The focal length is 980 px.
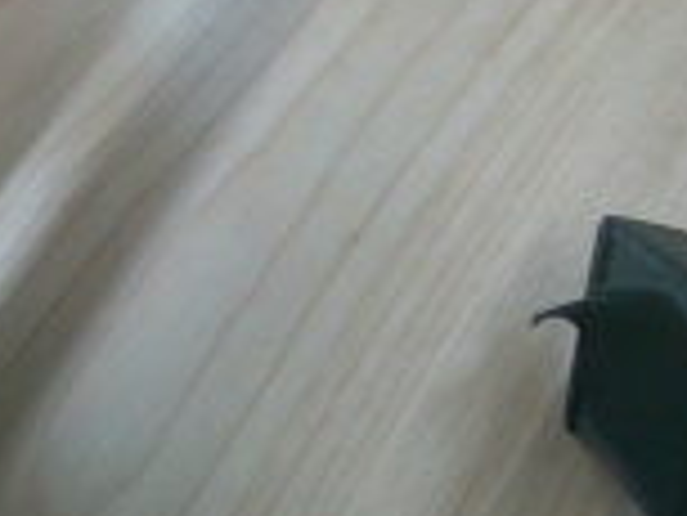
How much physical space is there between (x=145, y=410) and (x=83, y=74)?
1.73 inches

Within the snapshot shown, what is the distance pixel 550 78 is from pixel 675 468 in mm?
57

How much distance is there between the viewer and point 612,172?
0.121 meters

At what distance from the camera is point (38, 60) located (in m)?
0.119

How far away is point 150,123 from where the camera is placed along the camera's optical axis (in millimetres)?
117

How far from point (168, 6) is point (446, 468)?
6.6 cm

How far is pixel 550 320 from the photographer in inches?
4.45

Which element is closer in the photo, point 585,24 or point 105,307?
point 105,307

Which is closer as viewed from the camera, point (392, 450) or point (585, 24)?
point (392, 450)

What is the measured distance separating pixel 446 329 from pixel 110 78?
51mm

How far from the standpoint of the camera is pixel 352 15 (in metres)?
0.126

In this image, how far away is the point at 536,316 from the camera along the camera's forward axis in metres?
0.112

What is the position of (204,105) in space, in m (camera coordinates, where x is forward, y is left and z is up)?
(0.119, 0.017, 0.019)

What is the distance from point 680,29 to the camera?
129 millimetres

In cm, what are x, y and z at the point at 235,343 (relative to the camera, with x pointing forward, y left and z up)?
(10.8, 1.2, -0.9)

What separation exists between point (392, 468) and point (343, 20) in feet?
0.185

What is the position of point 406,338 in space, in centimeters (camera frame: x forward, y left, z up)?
(11.0, -0.6, -0.9)

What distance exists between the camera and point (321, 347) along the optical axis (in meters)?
0.109

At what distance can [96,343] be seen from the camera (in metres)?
0.106

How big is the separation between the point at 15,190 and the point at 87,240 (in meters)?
0.011
